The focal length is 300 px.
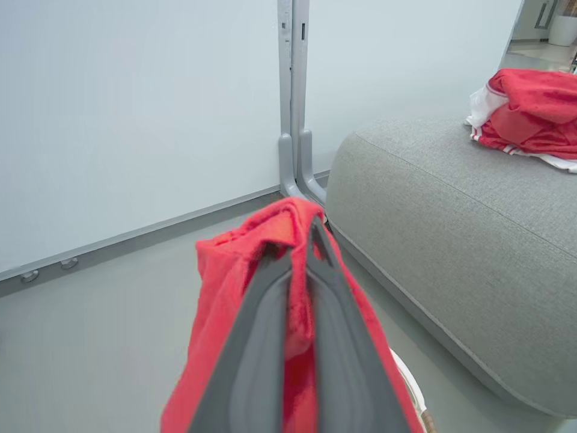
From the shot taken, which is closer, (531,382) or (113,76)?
(531,382)

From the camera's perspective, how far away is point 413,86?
3.141 ft

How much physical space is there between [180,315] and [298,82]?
61.9 cm

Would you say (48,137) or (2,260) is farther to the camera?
(2,260)

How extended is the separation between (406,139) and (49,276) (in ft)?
2.827

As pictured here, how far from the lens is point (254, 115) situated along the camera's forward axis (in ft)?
2.380

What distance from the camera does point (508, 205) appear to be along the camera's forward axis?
1.250 ft

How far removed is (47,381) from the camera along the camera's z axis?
0.517m

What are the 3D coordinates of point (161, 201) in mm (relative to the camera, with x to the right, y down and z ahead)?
(-309, -38, 718)

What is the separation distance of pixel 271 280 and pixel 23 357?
736mm

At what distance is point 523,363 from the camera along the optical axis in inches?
14.82

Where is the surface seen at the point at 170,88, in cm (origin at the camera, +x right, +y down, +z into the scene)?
(-24.3, -26.4, 59.4)

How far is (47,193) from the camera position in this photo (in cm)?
57.7

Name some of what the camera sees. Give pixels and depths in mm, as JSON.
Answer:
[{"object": "grey woven seat", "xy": [476, 240], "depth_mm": 395}]

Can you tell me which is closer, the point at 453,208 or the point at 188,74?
the point at 453,208

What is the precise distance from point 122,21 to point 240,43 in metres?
0.228

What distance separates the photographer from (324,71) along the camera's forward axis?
2.484 ft

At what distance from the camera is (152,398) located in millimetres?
502
